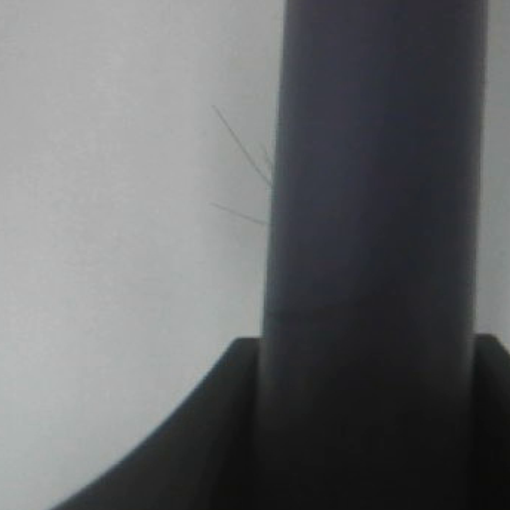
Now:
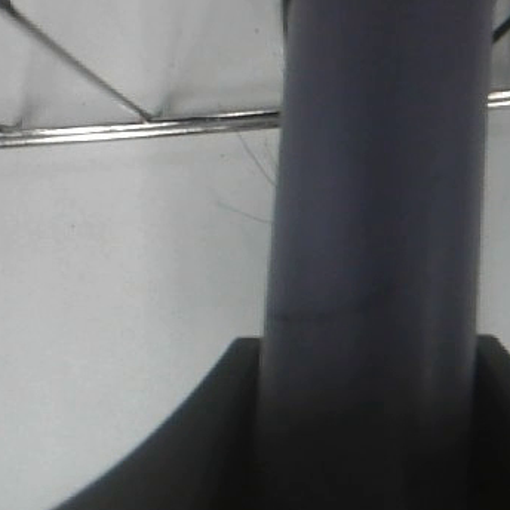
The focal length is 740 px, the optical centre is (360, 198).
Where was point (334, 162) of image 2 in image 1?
moved
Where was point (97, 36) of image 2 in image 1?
out of view
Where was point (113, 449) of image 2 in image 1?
out of view
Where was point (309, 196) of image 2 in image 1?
moved
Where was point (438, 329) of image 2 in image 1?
moved
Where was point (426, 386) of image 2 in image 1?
moved
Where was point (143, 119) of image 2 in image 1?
out of view
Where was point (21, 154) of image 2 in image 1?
out of view
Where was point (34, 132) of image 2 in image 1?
out of view
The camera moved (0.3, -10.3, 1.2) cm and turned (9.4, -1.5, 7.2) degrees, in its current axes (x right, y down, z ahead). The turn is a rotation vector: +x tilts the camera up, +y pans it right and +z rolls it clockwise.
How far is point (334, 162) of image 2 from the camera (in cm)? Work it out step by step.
In image 1: it moved, so can't triangulate
Depth ≈ 9.7 cm
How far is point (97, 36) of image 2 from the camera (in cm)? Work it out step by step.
In image 1: out of view, so can't triangulate
Depth ≈ 20.0 cm
